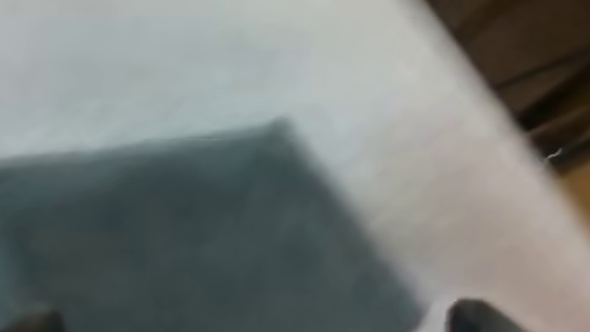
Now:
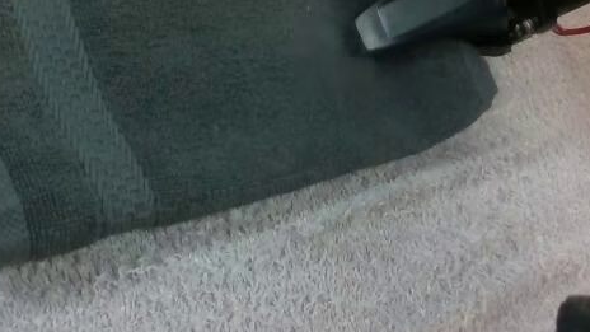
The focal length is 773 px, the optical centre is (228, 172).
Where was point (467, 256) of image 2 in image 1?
out of view
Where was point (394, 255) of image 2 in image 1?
out of view
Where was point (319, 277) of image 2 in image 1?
out of view
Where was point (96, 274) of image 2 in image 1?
out of view
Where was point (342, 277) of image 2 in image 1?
out of view
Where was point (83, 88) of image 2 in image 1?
out of view
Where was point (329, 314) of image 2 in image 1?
out of view
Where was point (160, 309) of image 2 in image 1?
out of view
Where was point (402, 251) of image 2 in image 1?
out of view
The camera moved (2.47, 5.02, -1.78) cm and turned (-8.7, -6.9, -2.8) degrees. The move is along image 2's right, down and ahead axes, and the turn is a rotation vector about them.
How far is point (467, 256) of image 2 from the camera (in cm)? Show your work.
In image 1: out of view, so can't triangulate
Estimated depth ≈ 40.3 cm
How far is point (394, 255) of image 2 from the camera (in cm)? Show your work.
In image 1: out of view, so can't triangulate
Estimated depth ≈ 38.0 cm
